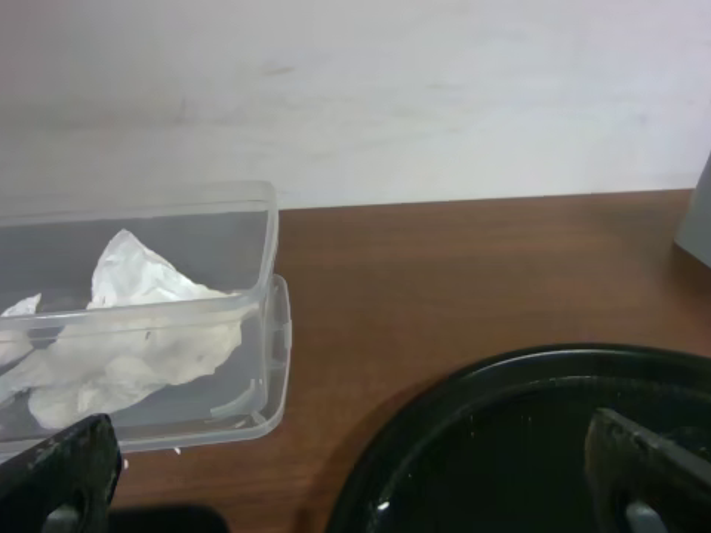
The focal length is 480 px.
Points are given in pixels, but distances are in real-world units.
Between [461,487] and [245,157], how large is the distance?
1.493ft

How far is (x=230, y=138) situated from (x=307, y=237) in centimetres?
15.5

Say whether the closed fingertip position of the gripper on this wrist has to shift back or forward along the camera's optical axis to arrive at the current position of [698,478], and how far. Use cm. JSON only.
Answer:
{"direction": "back", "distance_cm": 3.0}

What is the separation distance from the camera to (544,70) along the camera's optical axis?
1.858 feet

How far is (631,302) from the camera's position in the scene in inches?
16.86

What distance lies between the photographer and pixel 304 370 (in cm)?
36.2

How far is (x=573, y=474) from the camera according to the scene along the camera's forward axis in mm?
276

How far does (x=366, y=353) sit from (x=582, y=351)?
159 millimetres

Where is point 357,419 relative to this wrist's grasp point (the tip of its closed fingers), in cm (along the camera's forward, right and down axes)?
(22.5, 0.2, 6.8)

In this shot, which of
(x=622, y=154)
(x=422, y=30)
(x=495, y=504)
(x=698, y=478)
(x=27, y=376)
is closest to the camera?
(x=698, y=478)

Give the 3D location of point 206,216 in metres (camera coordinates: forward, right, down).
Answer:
(0.424, -0.131, -0.044)

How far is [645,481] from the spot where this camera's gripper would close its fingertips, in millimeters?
51

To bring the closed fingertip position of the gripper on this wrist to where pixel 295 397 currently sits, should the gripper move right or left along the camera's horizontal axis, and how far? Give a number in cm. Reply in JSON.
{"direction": "left", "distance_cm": 4.1}

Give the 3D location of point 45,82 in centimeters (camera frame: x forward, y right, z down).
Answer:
(53.1, -34.6, -20.5)

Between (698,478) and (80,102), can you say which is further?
(80,102)

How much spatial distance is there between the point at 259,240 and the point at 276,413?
0.175m

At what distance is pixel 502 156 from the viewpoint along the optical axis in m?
0.614

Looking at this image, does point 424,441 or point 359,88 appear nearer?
point 424,441

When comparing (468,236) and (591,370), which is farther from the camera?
(468,236)

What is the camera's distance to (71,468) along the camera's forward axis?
0.080m

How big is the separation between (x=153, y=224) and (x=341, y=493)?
0.943ft

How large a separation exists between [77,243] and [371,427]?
12.13 inches

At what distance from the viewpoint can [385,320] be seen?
16.33 inches

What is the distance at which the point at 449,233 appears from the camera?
1.812 ft

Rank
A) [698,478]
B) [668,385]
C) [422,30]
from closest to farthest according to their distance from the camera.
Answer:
[698,478] < [668,385] < [422,30]

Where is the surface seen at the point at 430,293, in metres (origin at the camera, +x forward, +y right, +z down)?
(0.447, 0.069, 0.025)

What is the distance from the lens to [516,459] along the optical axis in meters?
0.286
